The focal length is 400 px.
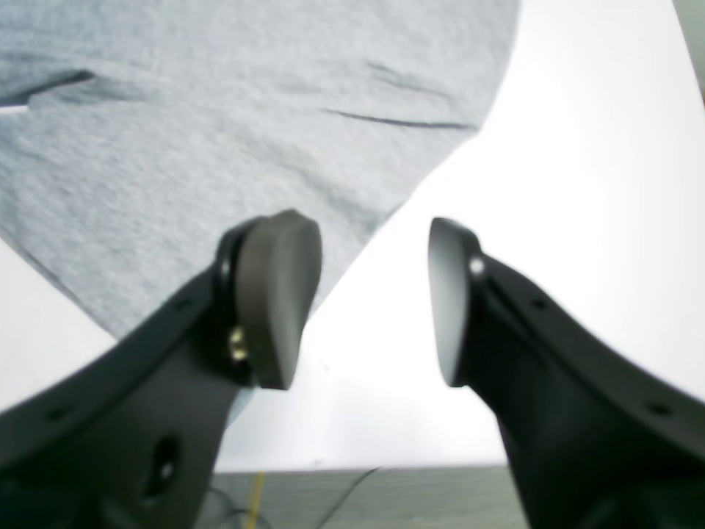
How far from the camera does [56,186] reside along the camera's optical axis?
19.9 centimetres

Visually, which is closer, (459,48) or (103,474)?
(103,474)

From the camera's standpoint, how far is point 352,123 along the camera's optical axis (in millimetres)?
226

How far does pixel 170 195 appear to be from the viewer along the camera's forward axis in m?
0.204

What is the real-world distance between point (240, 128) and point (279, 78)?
0.038 m

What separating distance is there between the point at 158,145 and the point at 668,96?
1.028 ft

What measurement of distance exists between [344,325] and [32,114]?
191 millimetres

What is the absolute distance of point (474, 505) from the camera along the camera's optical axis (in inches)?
32.49

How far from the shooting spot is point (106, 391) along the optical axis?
6.1 centimetres

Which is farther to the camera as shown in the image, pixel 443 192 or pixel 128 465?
pixel 443 192

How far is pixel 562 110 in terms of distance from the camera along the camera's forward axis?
0.244m

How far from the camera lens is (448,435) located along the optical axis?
0.624ft

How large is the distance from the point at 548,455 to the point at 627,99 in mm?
269

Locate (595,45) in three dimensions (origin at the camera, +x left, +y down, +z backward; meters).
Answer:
(-0.159, -0.143, -0.260)

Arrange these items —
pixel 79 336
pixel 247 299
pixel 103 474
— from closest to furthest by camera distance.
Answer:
pixel 103 474
pixel 247 299
pixel 79 336

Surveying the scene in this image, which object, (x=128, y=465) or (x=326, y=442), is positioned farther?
(x=326, y=442)

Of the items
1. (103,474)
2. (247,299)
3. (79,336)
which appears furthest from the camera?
(79,336)

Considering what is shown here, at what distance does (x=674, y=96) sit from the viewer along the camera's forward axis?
0.257 metres

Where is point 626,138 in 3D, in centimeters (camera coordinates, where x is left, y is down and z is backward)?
(-16.9, -7.8, -24.4)

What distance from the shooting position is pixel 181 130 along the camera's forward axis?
214mm

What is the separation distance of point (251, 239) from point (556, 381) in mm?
63

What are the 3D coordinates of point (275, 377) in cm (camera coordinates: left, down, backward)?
(1.7, 2.6, -9.2)

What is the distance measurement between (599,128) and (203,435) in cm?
27.1
